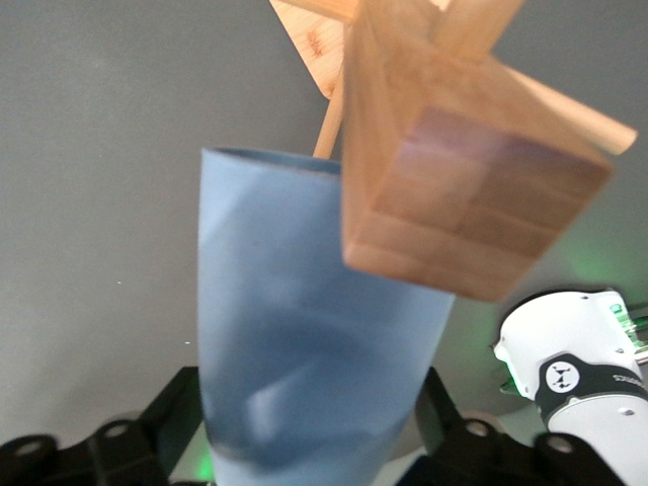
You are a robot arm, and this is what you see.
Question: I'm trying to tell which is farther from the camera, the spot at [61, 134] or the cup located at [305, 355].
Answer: the spot at [61, 134]

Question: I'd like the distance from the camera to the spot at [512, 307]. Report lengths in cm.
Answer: 54.9 centimetres

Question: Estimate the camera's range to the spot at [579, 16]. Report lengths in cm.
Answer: 32.3 centimetres

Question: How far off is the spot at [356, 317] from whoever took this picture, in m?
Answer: 0.100 metres

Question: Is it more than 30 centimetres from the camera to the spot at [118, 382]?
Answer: yes

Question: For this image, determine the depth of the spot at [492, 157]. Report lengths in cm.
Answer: 4.7 centimetres

